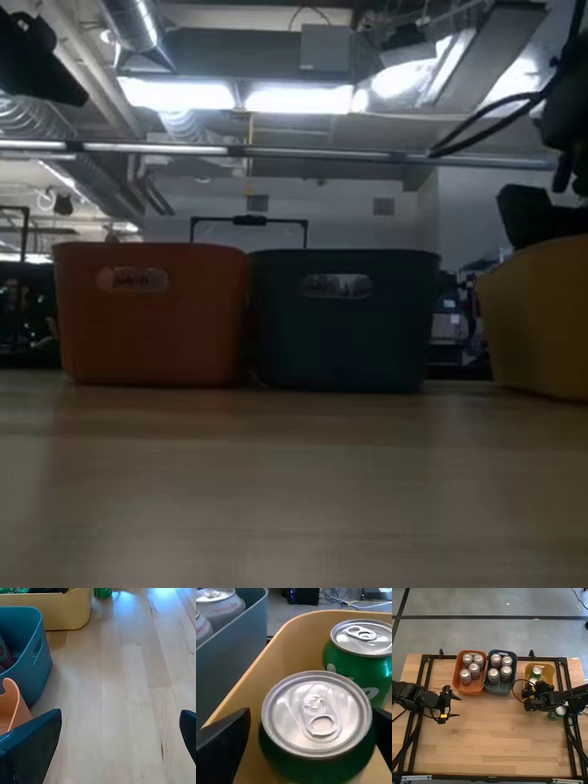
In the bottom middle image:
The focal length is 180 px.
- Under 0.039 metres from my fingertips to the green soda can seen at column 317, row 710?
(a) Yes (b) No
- a
